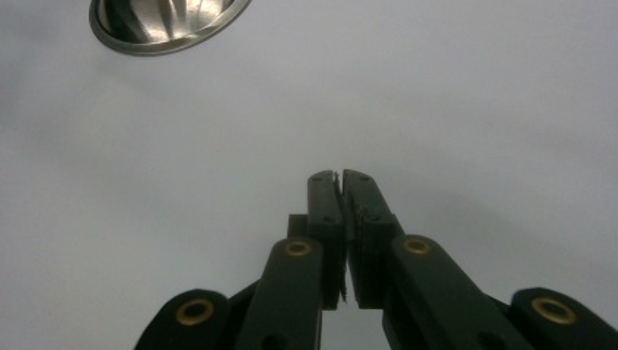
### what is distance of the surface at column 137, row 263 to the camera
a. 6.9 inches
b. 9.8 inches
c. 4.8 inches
a

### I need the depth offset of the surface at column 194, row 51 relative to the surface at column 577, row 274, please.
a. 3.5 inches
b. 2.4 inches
a

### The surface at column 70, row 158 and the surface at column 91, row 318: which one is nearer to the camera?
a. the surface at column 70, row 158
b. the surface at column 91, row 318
b

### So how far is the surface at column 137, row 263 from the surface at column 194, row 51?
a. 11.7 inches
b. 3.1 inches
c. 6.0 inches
c

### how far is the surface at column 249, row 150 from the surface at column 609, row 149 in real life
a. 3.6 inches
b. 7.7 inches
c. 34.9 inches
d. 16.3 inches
b

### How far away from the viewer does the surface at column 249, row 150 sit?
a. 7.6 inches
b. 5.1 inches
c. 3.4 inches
a

